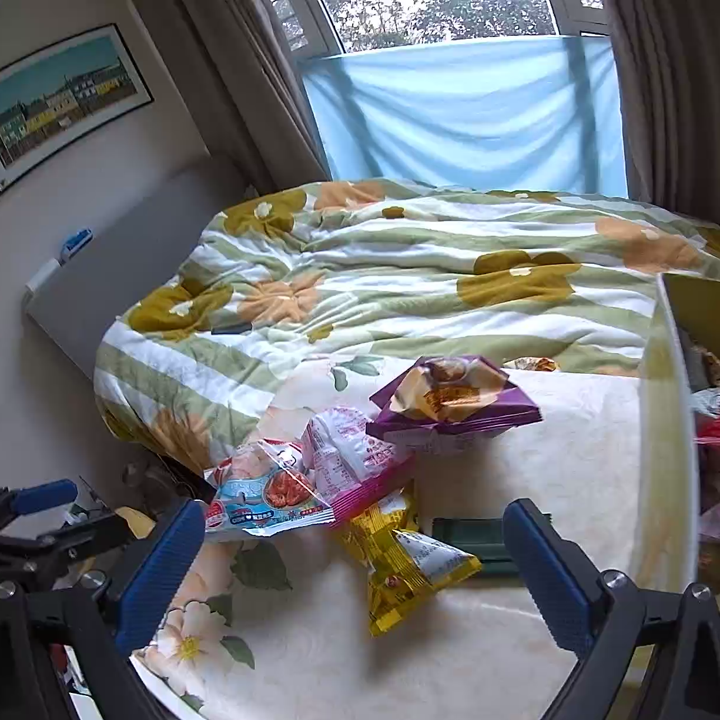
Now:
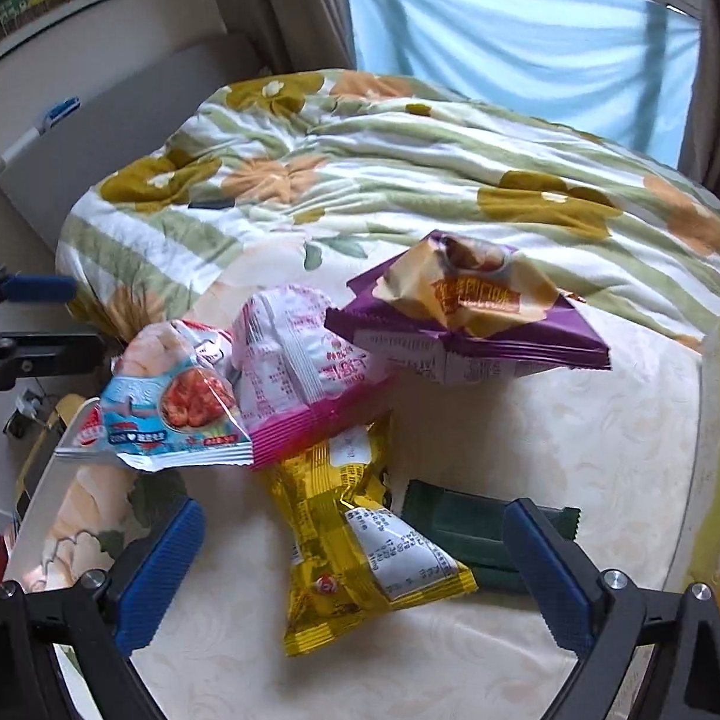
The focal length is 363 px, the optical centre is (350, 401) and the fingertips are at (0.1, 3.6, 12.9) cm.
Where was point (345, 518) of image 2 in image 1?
[397, 539]
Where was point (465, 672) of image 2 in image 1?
[495, 637]
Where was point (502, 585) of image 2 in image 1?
[506, 571]
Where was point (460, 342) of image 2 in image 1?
[446, 427]
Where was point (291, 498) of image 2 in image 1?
[359, 539]
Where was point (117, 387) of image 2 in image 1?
[231, 487]
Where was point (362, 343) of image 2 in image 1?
[389, 439]
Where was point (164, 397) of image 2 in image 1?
[266, 490]
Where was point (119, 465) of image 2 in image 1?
[241, 538]
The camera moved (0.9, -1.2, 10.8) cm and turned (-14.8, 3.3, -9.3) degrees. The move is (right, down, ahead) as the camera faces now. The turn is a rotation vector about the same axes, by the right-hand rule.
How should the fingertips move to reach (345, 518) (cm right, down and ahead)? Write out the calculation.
In image 1: (397, 539)
Lens distortion: too large to triangulate
Depth ≈ 13.9 cm
Right of the camera ≈ -0.2 cm
Down from the camera ≈ 4.7 cm
Offset = (right, down, depth) − fingertips = (-0.2, 4.7, 13.9) − (0.1, 3.6, 12.9) = (-0.3, 1.1, 1.0) cm
Between the fingers? maybe
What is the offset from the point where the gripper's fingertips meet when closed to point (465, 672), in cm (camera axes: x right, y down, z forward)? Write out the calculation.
In image 1: (495, 637)
Lens distortion: large, but it mostly cancels out here
Without the rotation = (495, 637) rotated by (14.8, -3.3, 9.3) degrees = (428, 533)
Parallax in y = 533 − 672 = -139 px
Pixels from centre = 533 − 401 = 132 px
Depth = (focal length × move down − pixels from centre × move ahead) / parallax = (363 × (-1.2) − 132 × 10.8) / (-139) = (-435.6 − 1425.6) / (-139) = -1861.2 / (-139) = 13.4 cm
Right of the camera ≈ 5.7 cm
Down from the camera ≈ 13.2 cm
Offset = (right, down, depth) − fingertips = (5.7, 13.2, 13.4) − (0.1, 3.6, 12.9) = (5.6, 9.6, 0.5) cm
Between the fingers? no
